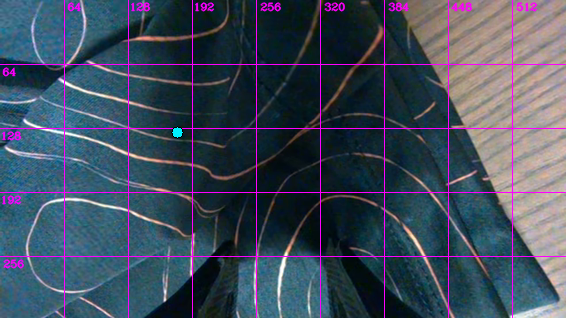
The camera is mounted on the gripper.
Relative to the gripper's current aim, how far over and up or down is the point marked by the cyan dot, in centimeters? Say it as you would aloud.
left by three centimetres; up by four centimetres
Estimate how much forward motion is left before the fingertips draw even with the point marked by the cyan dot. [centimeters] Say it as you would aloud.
one centimetre
